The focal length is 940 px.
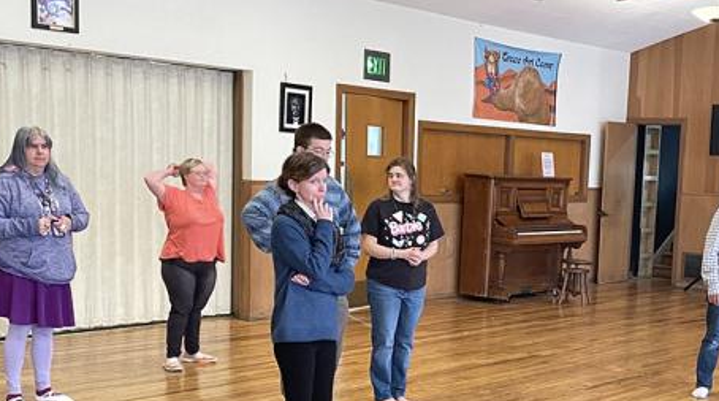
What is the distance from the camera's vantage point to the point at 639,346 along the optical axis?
6964mm

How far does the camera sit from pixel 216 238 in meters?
5.81

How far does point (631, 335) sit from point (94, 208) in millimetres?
4285

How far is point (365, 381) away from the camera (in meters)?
5.59

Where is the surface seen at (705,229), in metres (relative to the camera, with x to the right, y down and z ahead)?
(3.99, 0.33, 10.61)

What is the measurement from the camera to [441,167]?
934cm

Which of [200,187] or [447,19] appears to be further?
[447,19]

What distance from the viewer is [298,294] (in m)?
3.32

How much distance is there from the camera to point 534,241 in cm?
902

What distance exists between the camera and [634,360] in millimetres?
6412

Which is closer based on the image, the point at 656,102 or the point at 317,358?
the point at 317,358

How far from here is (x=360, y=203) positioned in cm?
860

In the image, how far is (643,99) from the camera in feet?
36.9

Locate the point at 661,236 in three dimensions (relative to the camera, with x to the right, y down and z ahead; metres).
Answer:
(3.89, 0.47, 11.87)

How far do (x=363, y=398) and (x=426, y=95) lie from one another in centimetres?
446

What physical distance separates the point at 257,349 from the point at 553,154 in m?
5.21

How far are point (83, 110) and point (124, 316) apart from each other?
5.13 feet

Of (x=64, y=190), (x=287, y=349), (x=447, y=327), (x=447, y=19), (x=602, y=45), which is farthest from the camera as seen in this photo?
(x=602, y=45)

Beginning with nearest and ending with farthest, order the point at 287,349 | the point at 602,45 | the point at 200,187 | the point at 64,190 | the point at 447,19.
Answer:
the point at 287,349
the point at 64,190
the point at 200,187
the point at 447,19
the point at 602,45

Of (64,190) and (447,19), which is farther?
(447,19)

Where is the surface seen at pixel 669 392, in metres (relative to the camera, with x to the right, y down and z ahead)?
(1.85, 1.14, 5.47)

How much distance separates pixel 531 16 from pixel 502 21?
0.95ft

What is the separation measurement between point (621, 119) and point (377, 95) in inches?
160
